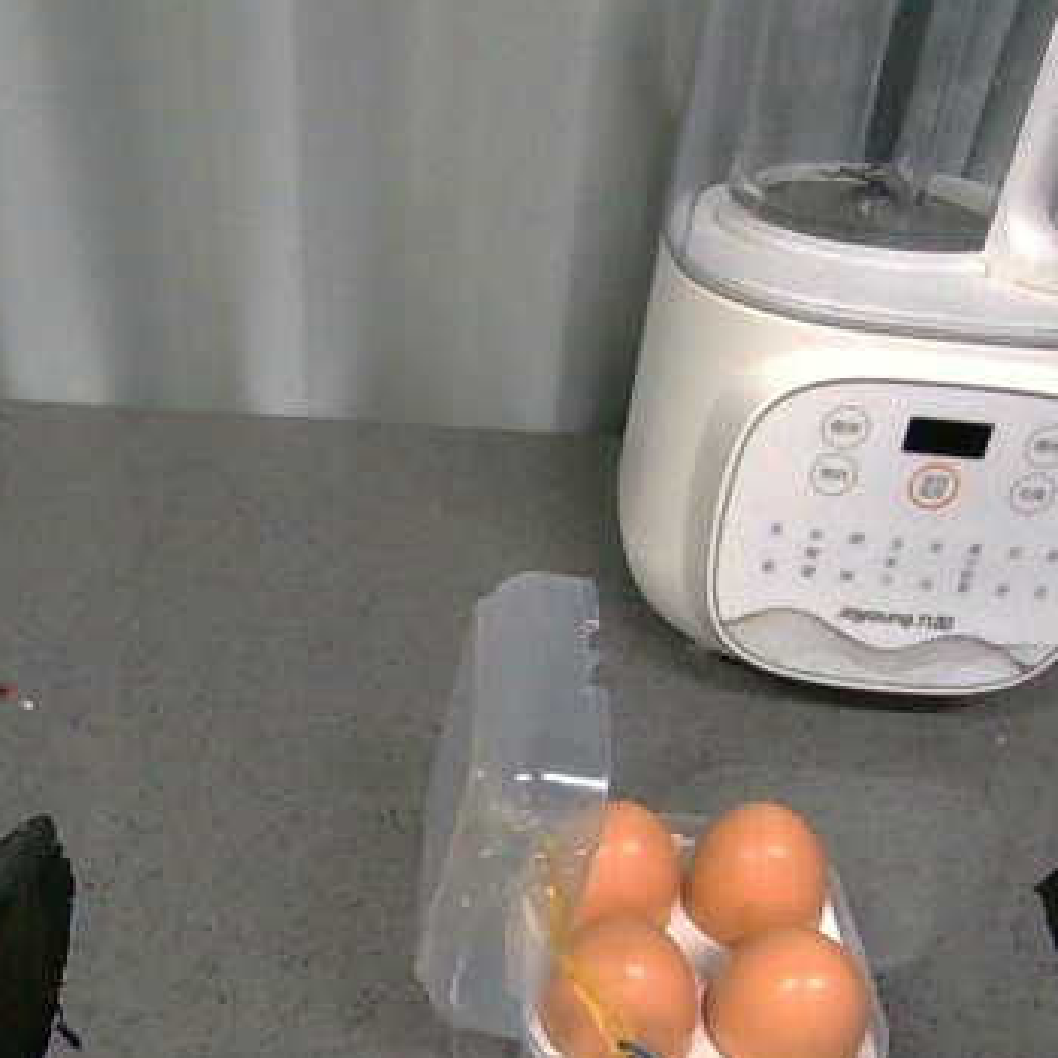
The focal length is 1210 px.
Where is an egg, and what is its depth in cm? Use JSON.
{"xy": [787, 1014], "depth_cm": 31.2}
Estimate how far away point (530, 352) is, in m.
0.69
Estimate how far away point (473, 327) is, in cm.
68.8
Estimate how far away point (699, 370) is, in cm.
46.4
